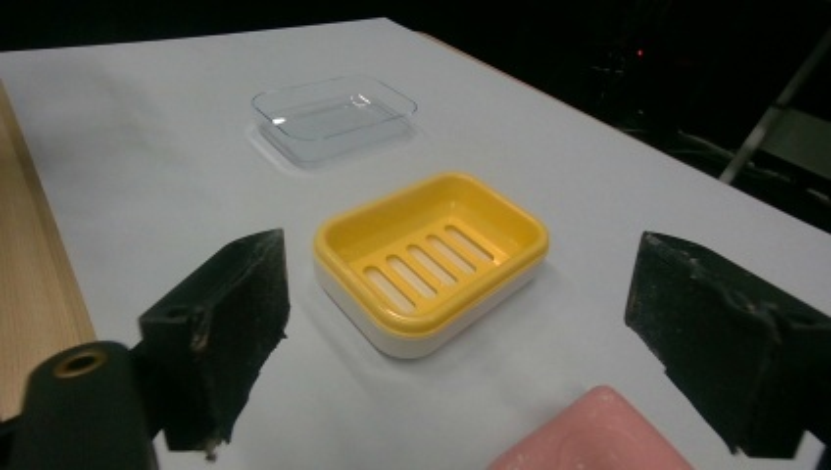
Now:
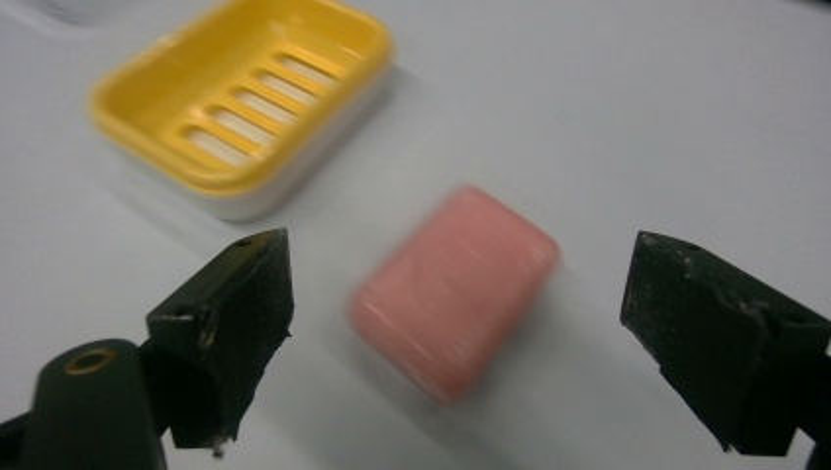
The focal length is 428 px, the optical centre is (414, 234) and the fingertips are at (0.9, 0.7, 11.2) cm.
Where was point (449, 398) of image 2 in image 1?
out of view
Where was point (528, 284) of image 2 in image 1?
out of view
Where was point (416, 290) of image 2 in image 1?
[555, 467]
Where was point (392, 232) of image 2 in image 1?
[520, 403]
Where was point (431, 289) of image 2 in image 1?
out of view
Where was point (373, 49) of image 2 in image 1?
[531, 244]
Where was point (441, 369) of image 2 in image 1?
out of view
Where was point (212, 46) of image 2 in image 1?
[407, 210]
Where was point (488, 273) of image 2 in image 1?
out of view
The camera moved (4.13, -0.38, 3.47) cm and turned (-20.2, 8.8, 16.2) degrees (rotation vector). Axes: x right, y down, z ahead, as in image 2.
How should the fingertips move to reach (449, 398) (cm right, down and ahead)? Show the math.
Same point in image 1: out of view, so can't triangulate
Depth ≈ 14.5 cm
Right of the camera = (x - centre x) * depth / focal length = (449 - 414) * 14.5 / 428 = 1.2 cm
Down from the camera = (y - centre y) * depth / focal length = (398 - 234) * 14.5 / 428 = 5.6 cm
Offset = (right, down, depth) - fingertips = (1.2, 5.6, 14.5) - (0.9, 0.7, 11.2) = (0.3, 4.9, 3.3) cm
Is that point where the fingertips would close? no
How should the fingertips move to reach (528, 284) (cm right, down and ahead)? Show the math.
Same point in image 1: out of view, so can't triangulate
Depth ≈ 16.0 cm
Right of the camera = (x - centre x) * depth / focal length = (528 - 414) * 16.0 / 428 = 4.3 cm
Down from the camera = (y - centre y) * depth / focal length = (284 - 234) * 16.0 / 428 = 1.9 cm
Offset = (right, down, depth) - fingertips = (4.3, 1.9, 16.0) - (0.9, 0.7, 11.2) = (3.4, 1.2, 4.8) cm
Is that point where the fingertips would close? no
